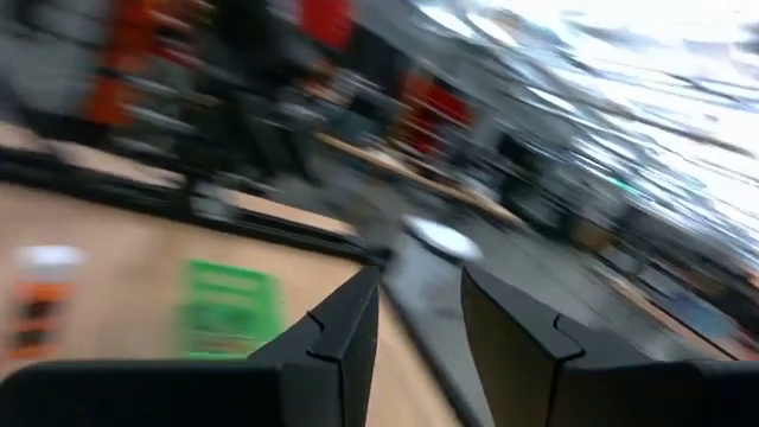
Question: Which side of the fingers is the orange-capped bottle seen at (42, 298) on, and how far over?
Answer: 29.0 cm to the left.

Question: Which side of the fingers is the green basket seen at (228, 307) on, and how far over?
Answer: 20.9 cm to the left.

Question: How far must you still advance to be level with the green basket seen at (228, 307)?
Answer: 32.5 cm.

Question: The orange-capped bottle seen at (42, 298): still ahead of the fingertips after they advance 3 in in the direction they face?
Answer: Yes.

